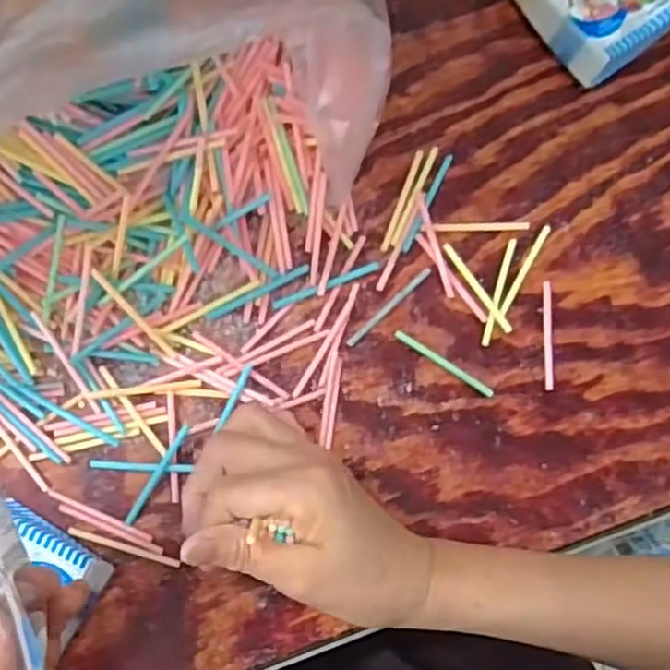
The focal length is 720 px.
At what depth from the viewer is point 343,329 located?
0.409m

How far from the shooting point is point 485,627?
0.325 m

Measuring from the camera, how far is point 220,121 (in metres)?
0.395

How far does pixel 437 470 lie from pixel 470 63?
0.237m

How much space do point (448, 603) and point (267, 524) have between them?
0.091m

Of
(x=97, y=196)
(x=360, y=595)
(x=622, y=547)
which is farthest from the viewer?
(x=622, y=547)

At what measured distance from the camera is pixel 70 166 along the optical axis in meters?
0.379

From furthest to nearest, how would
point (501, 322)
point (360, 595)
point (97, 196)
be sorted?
1. point (501, 322)
2. point (97, 196)
3. point (360, 595)

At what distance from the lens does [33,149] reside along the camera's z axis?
0.373 metres

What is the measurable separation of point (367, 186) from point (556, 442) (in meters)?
0.179

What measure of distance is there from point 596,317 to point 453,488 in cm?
12.7

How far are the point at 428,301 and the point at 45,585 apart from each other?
25.4 cm

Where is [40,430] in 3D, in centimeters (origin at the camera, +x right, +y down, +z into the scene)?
(-15.9, 5.2, 36.8)

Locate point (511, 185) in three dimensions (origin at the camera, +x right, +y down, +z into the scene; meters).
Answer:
(0.097, -0.079, 0.445)

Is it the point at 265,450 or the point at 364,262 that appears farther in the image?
the point at 364,262

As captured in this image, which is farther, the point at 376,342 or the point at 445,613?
the point at 376,342

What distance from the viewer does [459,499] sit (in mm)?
395

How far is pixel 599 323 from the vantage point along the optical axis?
43.2cm

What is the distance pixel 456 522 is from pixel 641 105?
0.866 ft

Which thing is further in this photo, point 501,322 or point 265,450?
point 501,322

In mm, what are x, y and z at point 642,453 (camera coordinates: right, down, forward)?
(169, 69, 417)

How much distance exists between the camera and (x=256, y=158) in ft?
1.336

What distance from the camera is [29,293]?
14.95 inches
